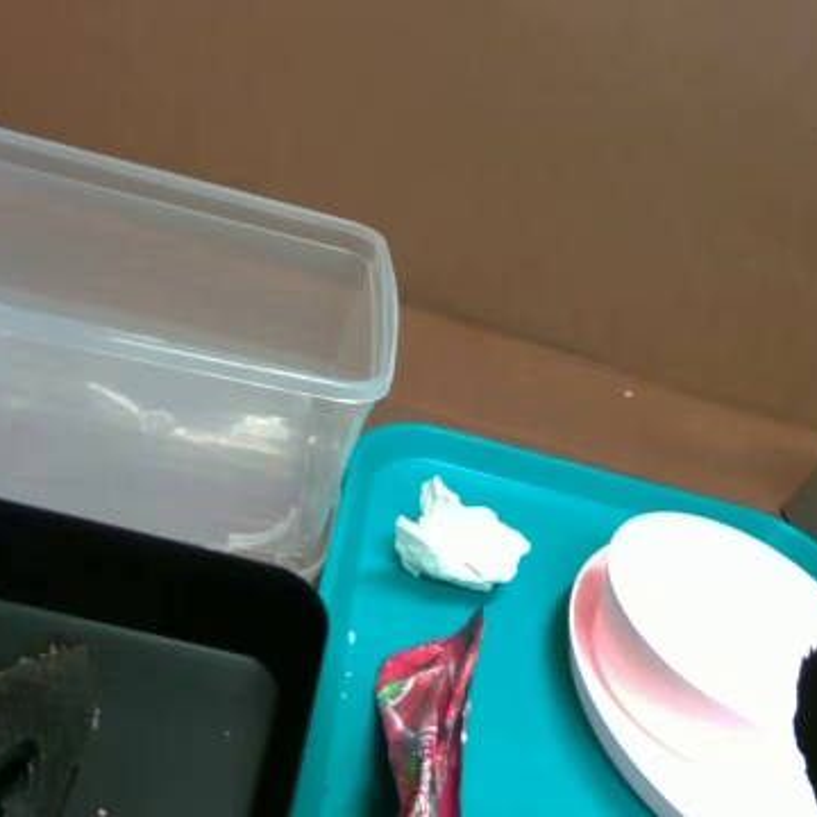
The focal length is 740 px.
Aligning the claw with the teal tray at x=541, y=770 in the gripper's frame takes 3.5 centimetres to the right and 17.2 centimetres down.
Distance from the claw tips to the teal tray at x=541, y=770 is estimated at 21.2 centimetres.
